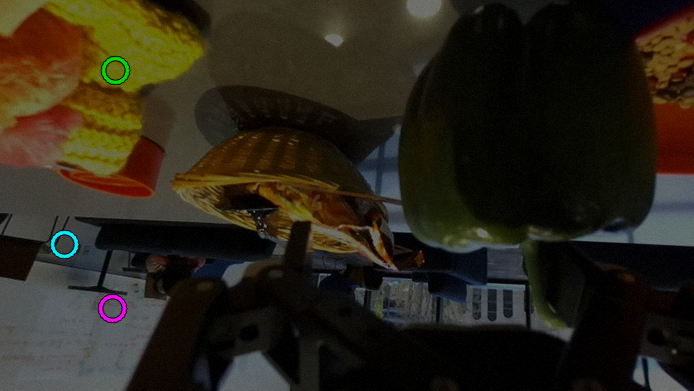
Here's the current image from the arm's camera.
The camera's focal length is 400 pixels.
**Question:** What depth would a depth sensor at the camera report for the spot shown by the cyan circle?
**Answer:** Roughly 159.0 inches from the viewpoint.

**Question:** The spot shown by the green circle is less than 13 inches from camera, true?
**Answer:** yes

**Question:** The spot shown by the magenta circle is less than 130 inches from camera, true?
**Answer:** no

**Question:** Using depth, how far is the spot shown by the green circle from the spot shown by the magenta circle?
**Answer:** Approximately 190.9 inches.

